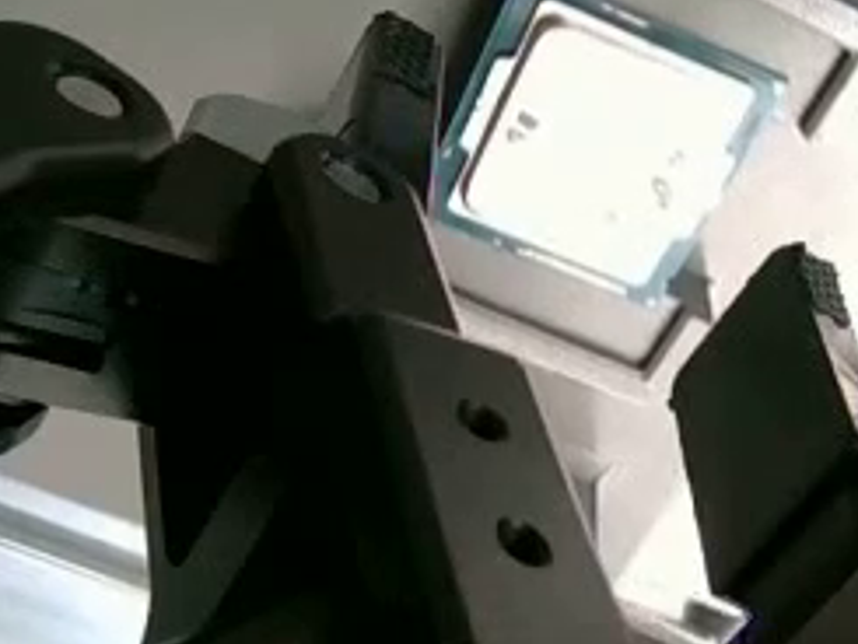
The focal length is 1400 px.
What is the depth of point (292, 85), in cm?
19.2
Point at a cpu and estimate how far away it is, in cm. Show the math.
Pixel: (607, 138)
Endpoints: (466, 83), (721, 199)
Size in the image = √((721 − 466)² + (199 − 83)²) = 280 px
Actual size ≈ 3.7 cm
Depth = focal length × actual size / size in the image = 1400 × 3.7 / 280 = 18.5 cm
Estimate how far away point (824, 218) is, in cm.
20.5
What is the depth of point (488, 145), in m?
0.183
